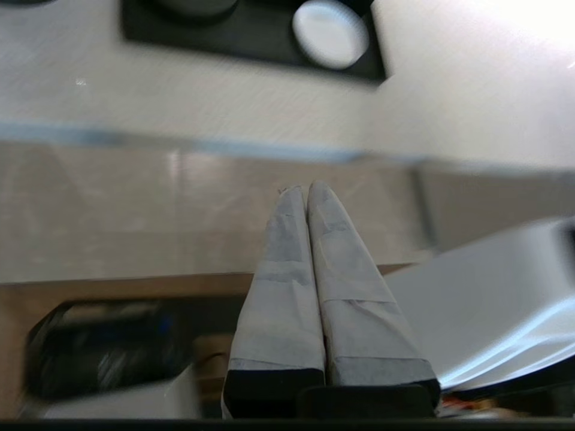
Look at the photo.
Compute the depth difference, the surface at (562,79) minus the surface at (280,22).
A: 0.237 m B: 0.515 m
A
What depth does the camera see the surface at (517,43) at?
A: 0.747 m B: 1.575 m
A
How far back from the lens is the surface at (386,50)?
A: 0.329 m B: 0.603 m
B
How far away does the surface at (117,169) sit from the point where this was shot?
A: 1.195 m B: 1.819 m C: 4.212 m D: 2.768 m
A
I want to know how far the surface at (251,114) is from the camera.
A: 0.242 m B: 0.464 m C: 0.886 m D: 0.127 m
B
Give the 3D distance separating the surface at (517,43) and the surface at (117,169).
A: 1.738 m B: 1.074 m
B
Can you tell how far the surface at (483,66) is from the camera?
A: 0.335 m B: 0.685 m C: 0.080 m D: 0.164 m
B
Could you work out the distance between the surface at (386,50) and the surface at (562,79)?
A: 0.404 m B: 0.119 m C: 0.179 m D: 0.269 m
A
